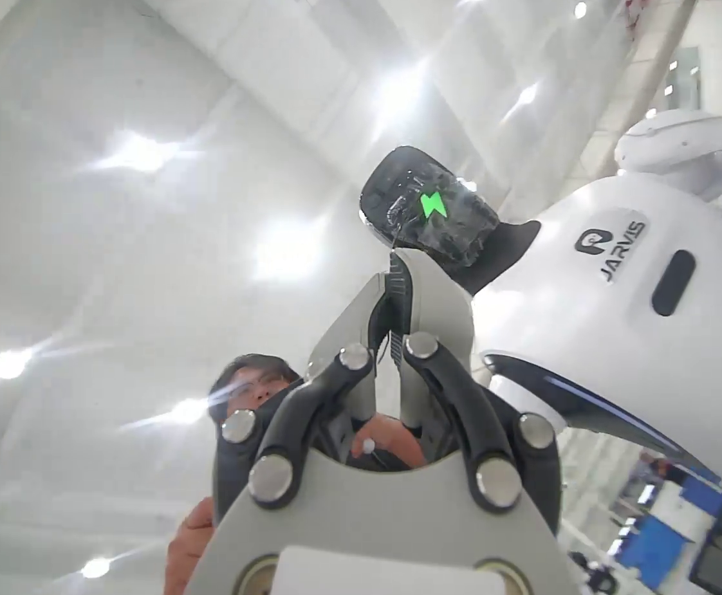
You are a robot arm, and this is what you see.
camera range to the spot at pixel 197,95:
111 inches
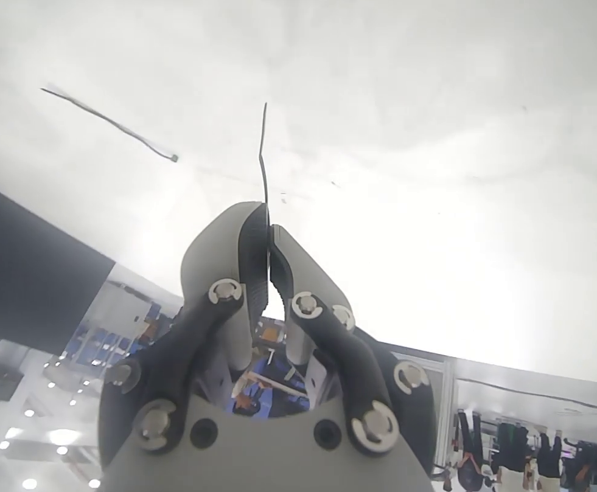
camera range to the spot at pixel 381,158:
6 inches
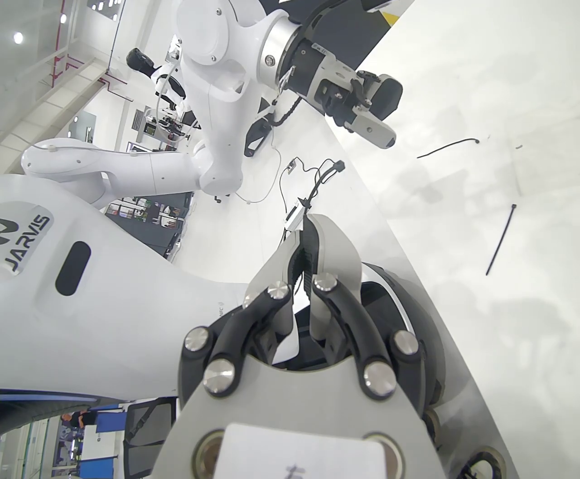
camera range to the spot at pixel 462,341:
11 inches
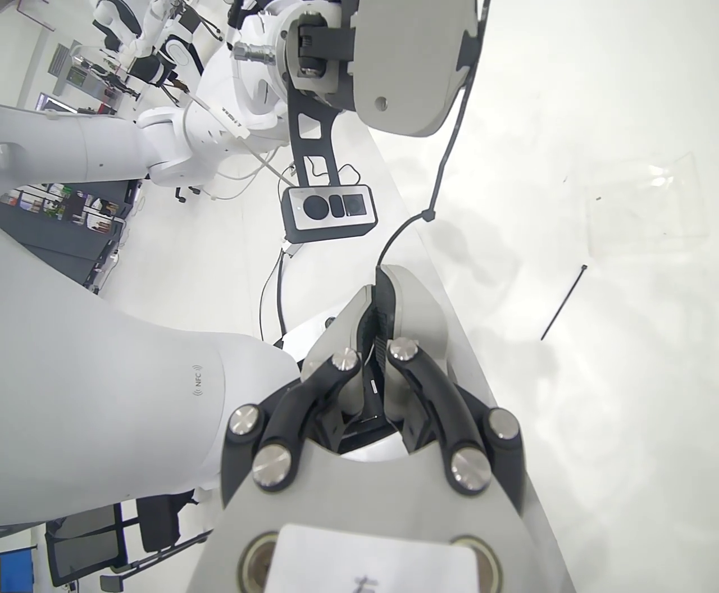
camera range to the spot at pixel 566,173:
13 inches
